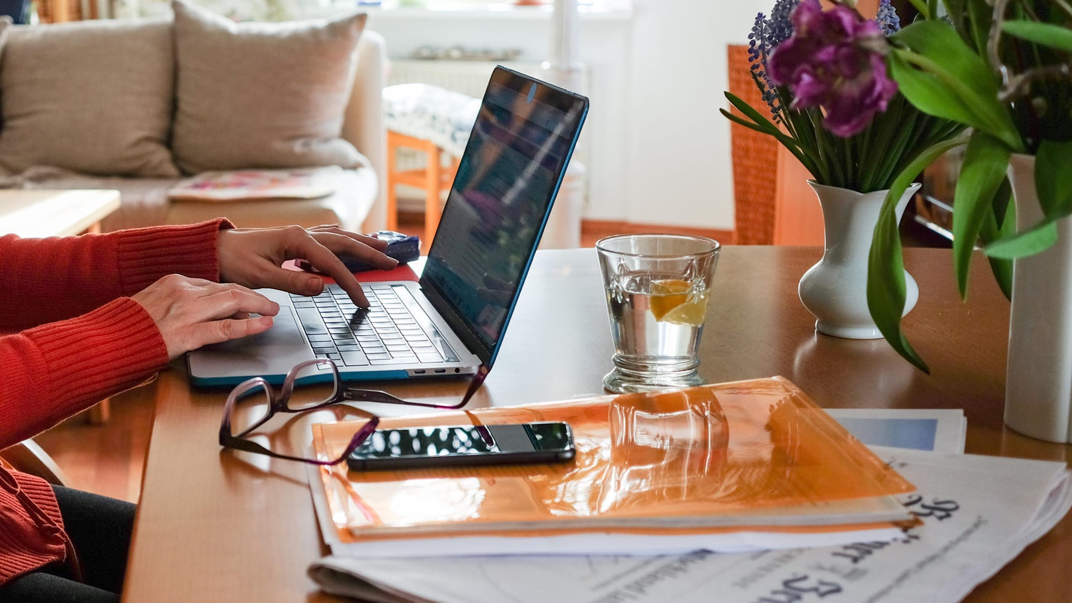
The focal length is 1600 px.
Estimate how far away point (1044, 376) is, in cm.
90.0
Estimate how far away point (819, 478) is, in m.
0.806
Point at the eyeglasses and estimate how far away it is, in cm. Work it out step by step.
Position in the image: (271, 401)
Endpoints: (224, 416), (479, 386)
Apparent size = sqrt((479 - 224)^2 + (416 - 386)^2) = 257 px
Actual size: about 15.0 cm
Depth = focal length * actual size / apparent size = 1600 * 15.0 / 257 = 93.4 cm
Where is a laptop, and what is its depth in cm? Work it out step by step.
Position in the image: (450, 269)
Endpoints: (200, 385), (585, 115)
Apparent size = sqrt((585 - 200)^2 + (385 - 115)^2) = 470 px
Actual size: about 31.4 cm
Depth = focal length * actual size / apparent size = 1600 * 31.4 / 470 = 106.9 cm
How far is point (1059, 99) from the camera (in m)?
0.849
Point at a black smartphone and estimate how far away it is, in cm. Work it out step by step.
Position in the image: (464, 446)
Endpoints: (347, 459), (572, 440)
Apparent size = sqrt((572 - 347)^2 + (459 - 440)^2) = 226 px
Actual size: about 11.9 cm
Depth = focal length * actual size / apparent size = 1600 * 11.9 / 226 = 84.2 cm
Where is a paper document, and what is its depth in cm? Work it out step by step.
Position in the image: (627, 481)
Endpoints: (314, 498), (910, 485)
Apparent size = sqrt((910 - 314)^2 + (498 - 485)^2) = 596 px
Actual size: about 29.9 cm
Depth = focal length * actual size / apparent size = 1600 * 29.9 / 596 = 80.3 cm
